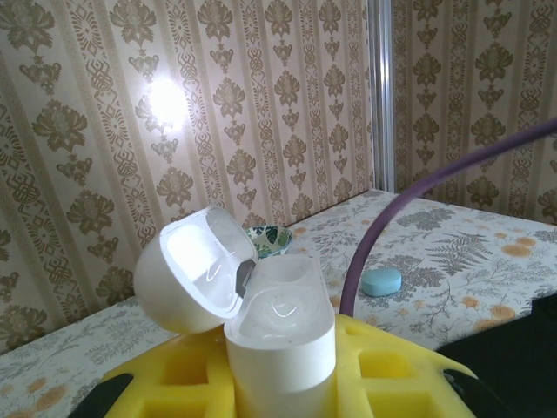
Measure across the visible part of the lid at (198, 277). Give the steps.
True size: about 2.2 cm
Edges: (168, 225), (224, 322)
Size in the image = sqrt((224 - 168)^2 + (322 - 225)^2) = 112 px
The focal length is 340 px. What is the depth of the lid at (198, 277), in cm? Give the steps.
Distance = focal length * true size / size in the image = 340 * 2.2 / 112 = 6.7 cm
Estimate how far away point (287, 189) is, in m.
0.774
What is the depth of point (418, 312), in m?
0.455
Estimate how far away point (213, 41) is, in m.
0.599
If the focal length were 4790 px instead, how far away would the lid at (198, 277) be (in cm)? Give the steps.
Distance = focal length * true size / size in the image = 4790 * 2.2 / 112 = 94.1 cm
